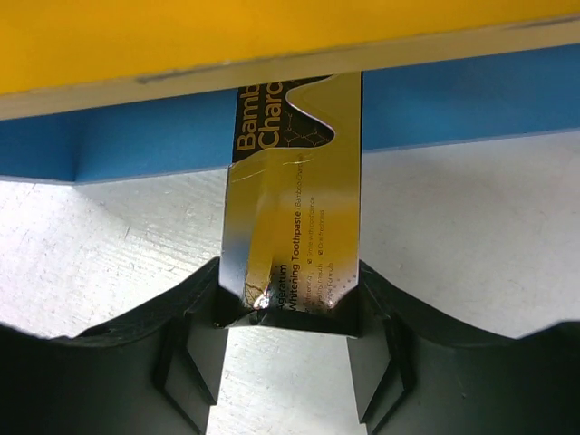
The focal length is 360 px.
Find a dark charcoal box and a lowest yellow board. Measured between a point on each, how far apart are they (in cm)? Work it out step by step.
Dark charcoal box: at (290, 208), depth ≈ 12.0 cm
Lowest yellow board: at (272, 45), depth ≈ 6.1 cm
Offset across the image ≈ 2.7 cm
Depth offset = 12.0 - 6.1 = 5.9 cm
Straight-line distance = √(offset across the image² + depth offset²) = √(2.7² + 5.9²) = 6.5 cm
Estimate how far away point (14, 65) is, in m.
0.07
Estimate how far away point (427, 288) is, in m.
0.20
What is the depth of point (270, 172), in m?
0.12
